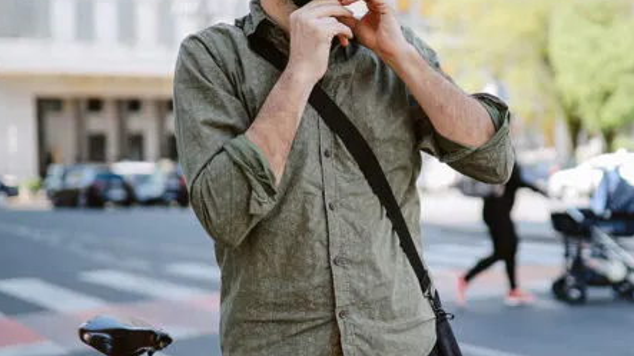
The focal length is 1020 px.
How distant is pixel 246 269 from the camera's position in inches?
79.6

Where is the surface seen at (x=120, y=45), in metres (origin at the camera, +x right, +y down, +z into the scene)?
(-10.34, -7.06, 55.17)

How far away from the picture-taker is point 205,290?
12.5 meters

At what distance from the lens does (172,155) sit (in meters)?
62.7

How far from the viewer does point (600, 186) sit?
33.8ft

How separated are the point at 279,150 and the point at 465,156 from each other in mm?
417

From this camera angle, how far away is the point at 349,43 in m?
2.08

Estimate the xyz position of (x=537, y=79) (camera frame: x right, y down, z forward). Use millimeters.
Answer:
(7083, -3176, 32434)

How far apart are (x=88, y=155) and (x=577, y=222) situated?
52.8 m

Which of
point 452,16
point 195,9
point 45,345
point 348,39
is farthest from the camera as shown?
point 195,9

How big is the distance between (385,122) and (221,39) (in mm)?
367

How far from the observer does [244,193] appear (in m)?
1.81

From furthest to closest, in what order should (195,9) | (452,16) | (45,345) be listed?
(195,9) > (452,16) > (45,345)

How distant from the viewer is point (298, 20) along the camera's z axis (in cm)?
187

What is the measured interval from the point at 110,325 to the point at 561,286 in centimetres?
839

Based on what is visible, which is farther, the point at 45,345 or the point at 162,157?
the point at 162,157

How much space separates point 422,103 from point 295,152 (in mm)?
261

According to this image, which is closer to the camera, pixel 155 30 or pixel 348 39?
pixel 348 39

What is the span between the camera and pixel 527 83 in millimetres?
32312

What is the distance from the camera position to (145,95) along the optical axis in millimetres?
60017

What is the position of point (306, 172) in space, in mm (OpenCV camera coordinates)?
(-19, -11, 1965)

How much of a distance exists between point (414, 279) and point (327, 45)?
54cm

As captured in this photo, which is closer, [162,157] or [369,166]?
[369,166]
